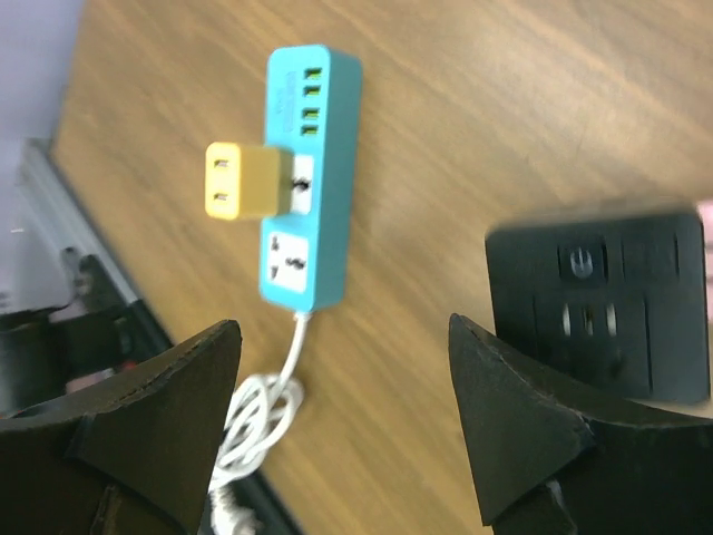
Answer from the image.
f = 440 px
Suppose the black cube socket is slid to the right in the camera's view while the gripper stays still. Relative to the gripper, is the black cube socket moving away from it or toward it?
A) away from it B) toward it
=> A
If this image were spun half a turn, would the gripper appear right of the black cube socket?
A) yes B) no
=> A
Which is nearer to bumping into the bottom border of the picture: the black cube socket or the blue power strip?
A) the blue power strip B) the black cube socket
=> B
If the black cube socket were moved to exactly where the blue power strip is, would it look smaller in the photo?
A) no B) yes
=> B
Of the statements the black cube socket is nearer or the blue power strip is nearer, regarding closeness to the lens, which one holds?
A) the black cube socket is nearer B) the blue power strip is nearer
=> A
